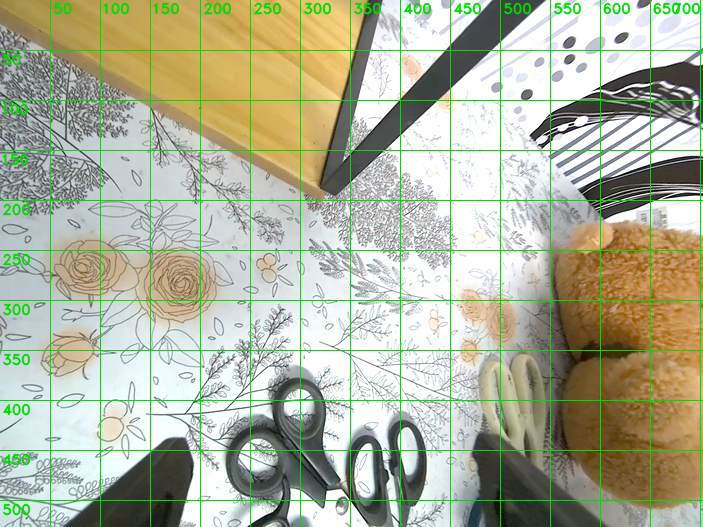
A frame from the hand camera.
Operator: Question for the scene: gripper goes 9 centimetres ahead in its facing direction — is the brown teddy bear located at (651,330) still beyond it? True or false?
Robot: true
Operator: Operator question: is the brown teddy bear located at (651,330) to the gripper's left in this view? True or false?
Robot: false
